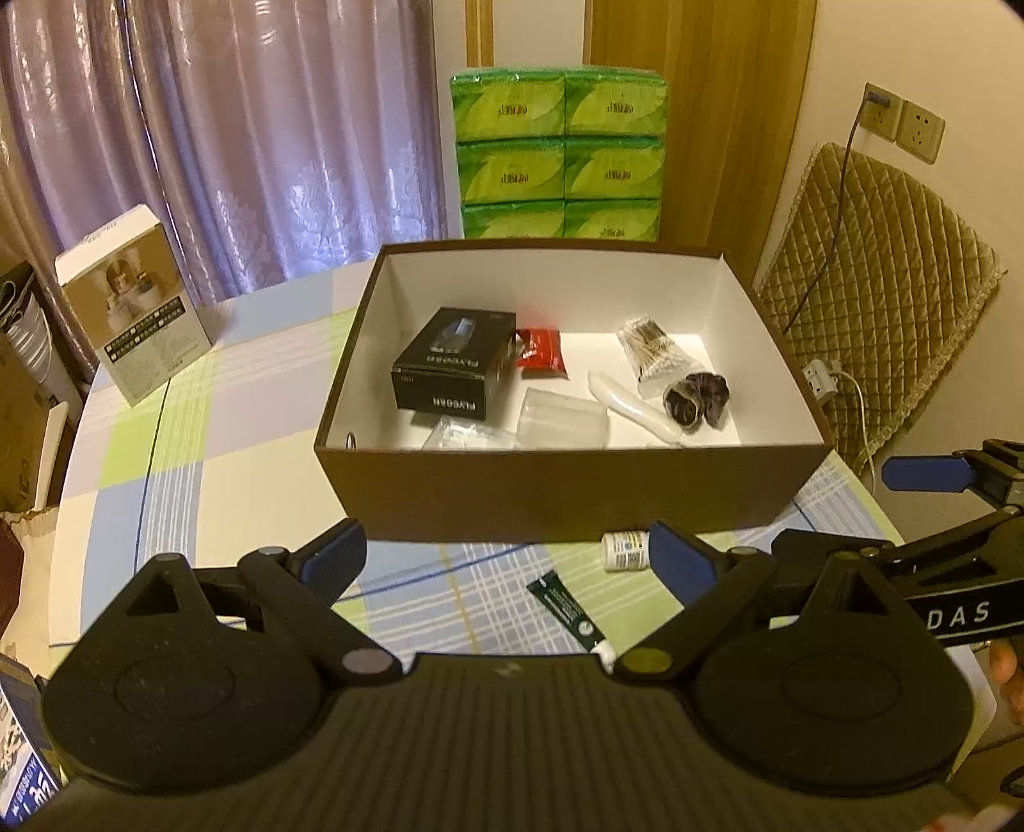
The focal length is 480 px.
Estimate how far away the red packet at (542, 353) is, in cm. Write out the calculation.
Physical size ≈ 4.1 cm
Edges: (520, 353), (561, 353)
Size in pixels = 561 − 520 = 41 px
Distance = focal length × physical size ÷ size in pixels = 480 × 4.1 ÷ 41 = 48.0 cm
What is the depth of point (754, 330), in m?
0.379
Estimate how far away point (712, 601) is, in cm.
7.4
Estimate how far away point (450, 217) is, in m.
1.411
